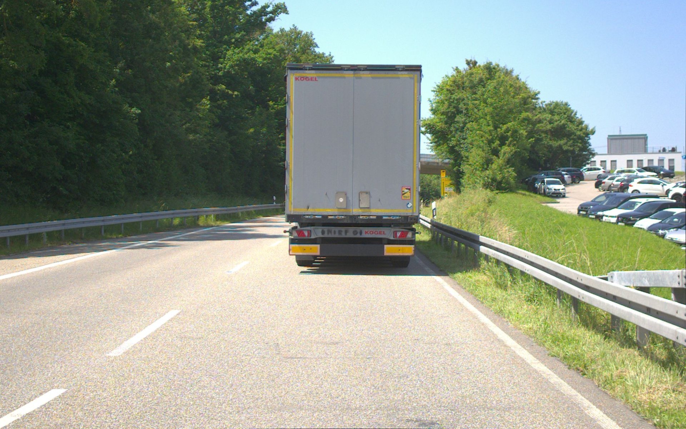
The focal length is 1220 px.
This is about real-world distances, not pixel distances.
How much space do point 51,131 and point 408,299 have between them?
3199 cm

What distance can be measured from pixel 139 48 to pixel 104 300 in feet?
156

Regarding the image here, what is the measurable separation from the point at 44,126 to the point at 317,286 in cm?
2985

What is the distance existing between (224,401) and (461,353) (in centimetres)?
365

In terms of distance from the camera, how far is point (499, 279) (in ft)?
70.0

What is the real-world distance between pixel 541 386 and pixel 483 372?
0.87m

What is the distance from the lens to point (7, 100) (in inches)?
1633

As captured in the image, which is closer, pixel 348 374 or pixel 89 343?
pixel 348 374

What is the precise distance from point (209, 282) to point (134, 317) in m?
5.50

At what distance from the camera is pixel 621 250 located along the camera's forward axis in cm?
3784

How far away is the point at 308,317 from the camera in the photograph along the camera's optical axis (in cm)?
1535

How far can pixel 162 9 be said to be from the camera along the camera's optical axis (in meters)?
65.4

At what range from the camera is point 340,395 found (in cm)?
940

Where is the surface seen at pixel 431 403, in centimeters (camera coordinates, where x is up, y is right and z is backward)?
(-143, 67, -911)

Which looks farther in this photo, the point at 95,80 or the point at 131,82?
the point at 131,82

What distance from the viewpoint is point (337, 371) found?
10.7 metres

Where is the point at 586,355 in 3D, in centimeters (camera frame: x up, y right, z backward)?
(-136, 233, -1157)

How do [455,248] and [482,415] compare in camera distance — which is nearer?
[482,415]

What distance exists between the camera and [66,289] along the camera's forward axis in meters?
19.2

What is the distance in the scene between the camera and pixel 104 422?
26.7ft

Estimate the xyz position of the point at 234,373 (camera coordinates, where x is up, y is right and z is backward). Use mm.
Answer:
(-1394, -914, -10526)

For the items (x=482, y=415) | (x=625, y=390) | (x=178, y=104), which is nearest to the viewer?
(x=482, y=415)

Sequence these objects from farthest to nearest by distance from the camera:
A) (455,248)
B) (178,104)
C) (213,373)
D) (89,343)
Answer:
(178,104) > (455,248) > (89,343) > (213,373)
